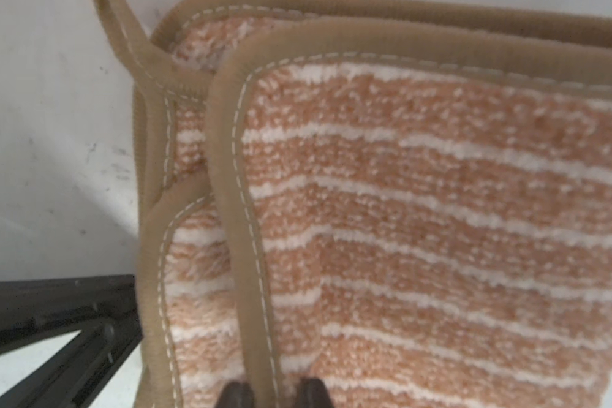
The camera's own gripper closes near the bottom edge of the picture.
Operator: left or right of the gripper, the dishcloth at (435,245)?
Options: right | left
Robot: right
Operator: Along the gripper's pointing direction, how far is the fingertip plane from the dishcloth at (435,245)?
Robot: 1.3 cm.
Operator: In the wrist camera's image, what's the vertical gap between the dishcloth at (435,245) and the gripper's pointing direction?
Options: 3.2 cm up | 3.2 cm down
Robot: 3.2 cm up
